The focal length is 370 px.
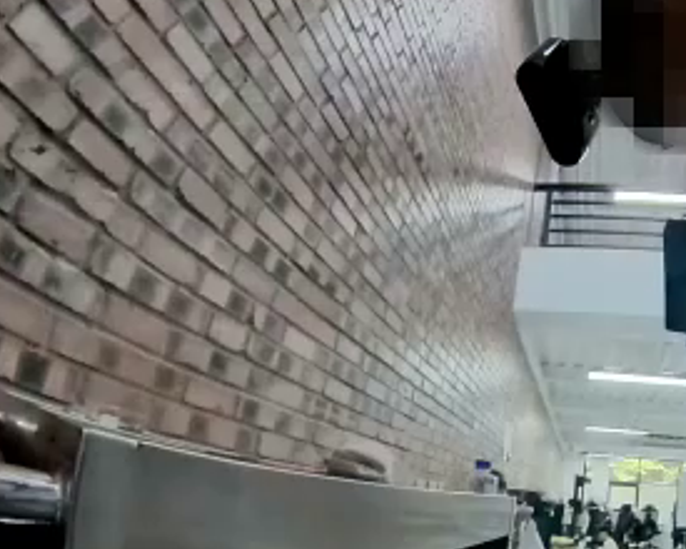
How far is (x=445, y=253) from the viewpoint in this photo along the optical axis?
152.6 cm

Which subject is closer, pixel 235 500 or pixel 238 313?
pixel 235 500

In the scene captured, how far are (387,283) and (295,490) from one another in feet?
3.249

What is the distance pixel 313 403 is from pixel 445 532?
57.4 centimetres

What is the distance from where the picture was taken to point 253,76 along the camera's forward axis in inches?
33.07

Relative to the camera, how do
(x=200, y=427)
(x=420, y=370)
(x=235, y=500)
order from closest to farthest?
(x=235, y=500), (x=200, y=427), (x=420, y=370)

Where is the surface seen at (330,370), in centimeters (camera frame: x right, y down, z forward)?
(-3.9, 24.1, 99.6)

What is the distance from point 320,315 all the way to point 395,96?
744 mm

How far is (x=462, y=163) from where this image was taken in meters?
1.643

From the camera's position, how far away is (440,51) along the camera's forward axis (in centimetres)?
145.9

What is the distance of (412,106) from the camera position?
1.326 meters

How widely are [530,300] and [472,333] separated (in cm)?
97.6

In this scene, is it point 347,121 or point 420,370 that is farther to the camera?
point 420,370

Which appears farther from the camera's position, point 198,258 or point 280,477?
point 198,258

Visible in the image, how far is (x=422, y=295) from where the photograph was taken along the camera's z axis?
4.532 feet

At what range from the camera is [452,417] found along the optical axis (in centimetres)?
153.1

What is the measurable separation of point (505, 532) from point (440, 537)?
319 millimetres

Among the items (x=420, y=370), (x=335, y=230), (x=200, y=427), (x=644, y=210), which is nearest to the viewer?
(x=200, y=427)

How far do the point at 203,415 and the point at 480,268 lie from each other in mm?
1464

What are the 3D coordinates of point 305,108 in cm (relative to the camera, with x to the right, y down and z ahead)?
(-10.4, -38.8, 95.9)

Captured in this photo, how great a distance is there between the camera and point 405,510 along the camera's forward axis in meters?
0.341

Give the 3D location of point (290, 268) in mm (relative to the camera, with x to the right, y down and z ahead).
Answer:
(-116, -14, 923)

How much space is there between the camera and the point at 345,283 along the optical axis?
106.6 centimetres
